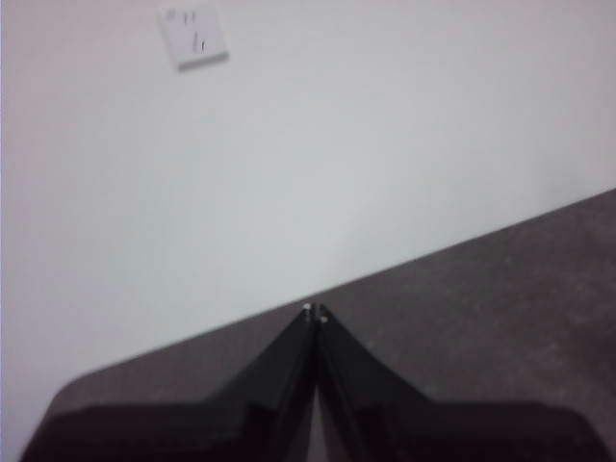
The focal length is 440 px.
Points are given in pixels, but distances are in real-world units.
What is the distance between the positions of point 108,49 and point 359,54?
414mm

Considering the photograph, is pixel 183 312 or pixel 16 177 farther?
pixel 183 312

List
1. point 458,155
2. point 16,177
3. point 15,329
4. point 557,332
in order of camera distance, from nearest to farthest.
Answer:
point 557,332
point 16,177
point 15,329
point 458,155

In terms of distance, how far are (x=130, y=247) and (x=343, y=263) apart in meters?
0.391

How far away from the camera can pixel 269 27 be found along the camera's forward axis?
0.736 m

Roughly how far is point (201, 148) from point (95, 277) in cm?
28.5

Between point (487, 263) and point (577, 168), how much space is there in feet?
1.139

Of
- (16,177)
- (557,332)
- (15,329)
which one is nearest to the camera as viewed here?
(557,332)

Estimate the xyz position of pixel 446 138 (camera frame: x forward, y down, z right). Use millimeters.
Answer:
(861, -184, 257)

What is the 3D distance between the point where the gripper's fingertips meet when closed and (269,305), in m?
0.730

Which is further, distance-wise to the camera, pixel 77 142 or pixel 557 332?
pixel 77 142

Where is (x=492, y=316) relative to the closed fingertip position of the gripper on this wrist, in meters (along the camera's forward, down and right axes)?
(0.533, 0.102, 0.269)

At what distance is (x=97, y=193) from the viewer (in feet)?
2.366

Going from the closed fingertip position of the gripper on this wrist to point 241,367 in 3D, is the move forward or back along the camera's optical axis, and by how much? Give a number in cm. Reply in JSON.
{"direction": "forward", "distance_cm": 56.2}

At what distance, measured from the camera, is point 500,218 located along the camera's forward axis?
940mm

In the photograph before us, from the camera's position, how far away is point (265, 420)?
67 mm

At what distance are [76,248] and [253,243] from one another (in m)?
0.293

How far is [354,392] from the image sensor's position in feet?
0.270

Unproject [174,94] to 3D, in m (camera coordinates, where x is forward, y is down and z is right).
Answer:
(0.720, -0.225, -0.231)

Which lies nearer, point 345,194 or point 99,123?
point 99,123

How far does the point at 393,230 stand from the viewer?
0.879 m

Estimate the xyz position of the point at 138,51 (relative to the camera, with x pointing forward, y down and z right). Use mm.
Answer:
(692, -284, -279)

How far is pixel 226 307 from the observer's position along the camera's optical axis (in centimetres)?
82.5

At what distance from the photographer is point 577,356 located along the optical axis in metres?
0.545

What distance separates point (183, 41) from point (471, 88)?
0.533 metres

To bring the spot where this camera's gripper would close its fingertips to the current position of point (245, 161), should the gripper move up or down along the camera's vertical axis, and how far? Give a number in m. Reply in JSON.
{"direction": "up", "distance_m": 0.152}

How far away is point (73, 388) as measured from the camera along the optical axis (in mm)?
748
